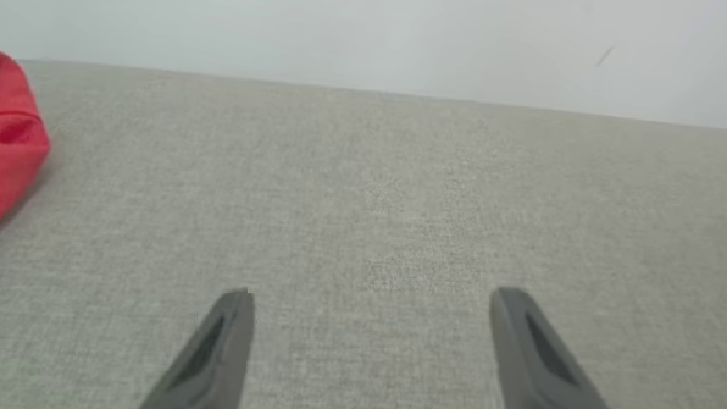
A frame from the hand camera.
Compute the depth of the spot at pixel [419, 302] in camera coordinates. 21.5 cm
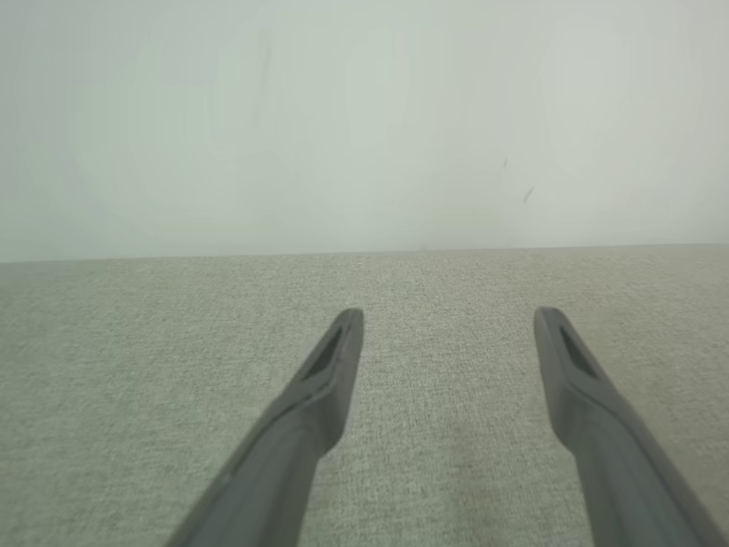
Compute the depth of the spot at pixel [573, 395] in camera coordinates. 7.2 cm
